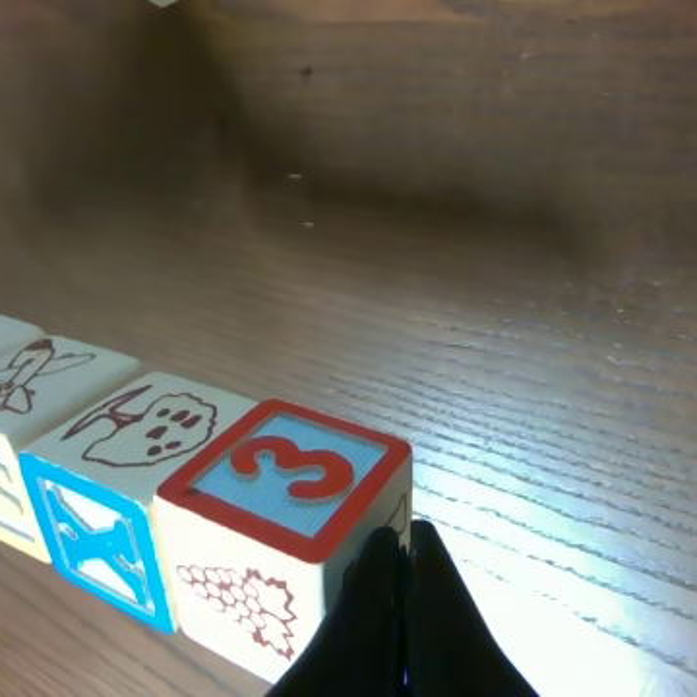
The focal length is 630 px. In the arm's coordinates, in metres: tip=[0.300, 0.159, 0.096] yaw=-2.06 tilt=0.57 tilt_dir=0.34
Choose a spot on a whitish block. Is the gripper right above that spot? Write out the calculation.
Whitish block: at (95, 465)
Going straight down, the gripper lands at: (535, 444)
Offset right in the image: about -0.046 m
Offset up in the image: about 0.015 m (measured in the arm's xy plane; from this camera angle, the point appears below the landing spot)
Image right, in the arm's axes = (cos(yaw), sin(yaw)) = (cos(-2.06), sin(-2.06)) = (-0.470, -0.883)
Image up, in the arm's axes = (-sin(yaw), cos(yaw)) = (0.883, -0.470)
Move = offset right * image right + offset up * image up = -0.046 * (-0.470, -0.883) + 0.015 * (0.883, -0.470) = (0.035, 0.034) m
Target = tip + move = (0.300, 0.159) + (0.035, 0.034) = (0.335, 0.193) m
Distance to move = sqrt(0.035^2 + 0.034^2) = 0.049 m
Lined up (within 0.02 m)? 0.049 >= 0.02, so no
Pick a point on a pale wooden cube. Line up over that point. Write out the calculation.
Pale wooden cube: at (272, 506)
Going straight down, the gripper lands at: (535, 444)
Offset right in the image: about -0.014 m
Offset up in the image: about 0.012 m (measured in the arm's xy plane; from this camera angle, the point appears below the landing spot)
Image right, in the arm's axes = (cos(yaw), sin(yaw)) = (cos(-2.06), sin(-2.06)) = (-0.470, -0.883)
Image up, in the arm's axes = (-sin(yaw), cos(yaw)) = (0.883, -0.470)
Move = offset right * image right + offset up * image up = -0.014 * (-0.470, -0.883) + 0.012 * (0.883, -0.470) = (0.017, 0.007) m
Target = tip + move = (0.300, 0.159) + (0.017, 0.007) = (0.317, 0.166) m
Distance to move = sqrt(0.017^2 + 0.007^2) = 0.018 m
Lined up already (within 0.02 m)? 0.018 < 0.02, so yes
